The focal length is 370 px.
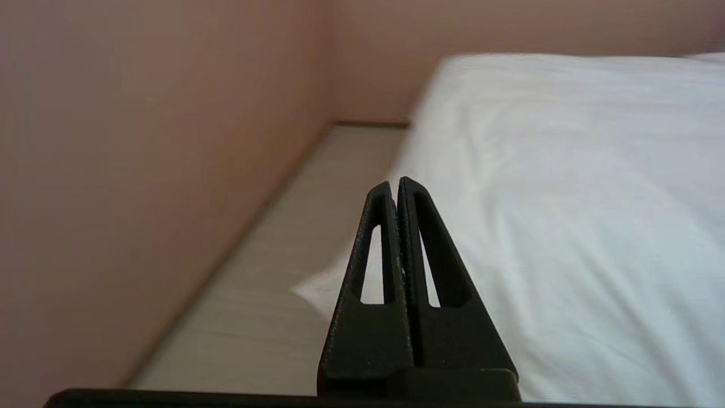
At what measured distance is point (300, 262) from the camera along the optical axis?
1405mm

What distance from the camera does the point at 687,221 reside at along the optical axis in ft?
1.724

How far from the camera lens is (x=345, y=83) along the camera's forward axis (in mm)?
2723

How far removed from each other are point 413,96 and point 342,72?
0.542 meters

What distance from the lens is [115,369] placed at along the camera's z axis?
36.93 inches

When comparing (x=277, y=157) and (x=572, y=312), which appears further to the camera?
(x=277, y=157)

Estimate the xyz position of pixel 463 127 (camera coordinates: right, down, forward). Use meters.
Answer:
(0.229, -0.185, 0.876)

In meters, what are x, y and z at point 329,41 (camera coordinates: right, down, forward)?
(-0.244, -1.108, 2.490)

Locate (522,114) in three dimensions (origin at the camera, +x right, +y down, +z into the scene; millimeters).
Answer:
(398, -233, 942)

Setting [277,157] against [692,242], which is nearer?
[692,242]

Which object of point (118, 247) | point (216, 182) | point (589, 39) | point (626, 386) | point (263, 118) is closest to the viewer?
point (626, 386)

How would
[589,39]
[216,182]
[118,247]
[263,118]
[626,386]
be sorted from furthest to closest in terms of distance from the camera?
[589,39] > [263,118] > [216,182] > [118,247] > [626,386]

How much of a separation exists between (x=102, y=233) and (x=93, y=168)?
0.156 meters

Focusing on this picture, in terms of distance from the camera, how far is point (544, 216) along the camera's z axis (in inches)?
21.07

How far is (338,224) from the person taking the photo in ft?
5.311

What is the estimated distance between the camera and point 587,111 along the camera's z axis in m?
0.964

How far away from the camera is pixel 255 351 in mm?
1068

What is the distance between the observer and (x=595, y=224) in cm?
51.7

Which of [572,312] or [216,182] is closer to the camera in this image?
[572,312]

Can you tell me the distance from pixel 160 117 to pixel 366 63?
1843mm

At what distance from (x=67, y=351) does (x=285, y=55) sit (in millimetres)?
1503

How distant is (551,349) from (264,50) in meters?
1.600

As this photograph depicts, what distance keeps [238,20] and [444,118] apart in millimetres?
957
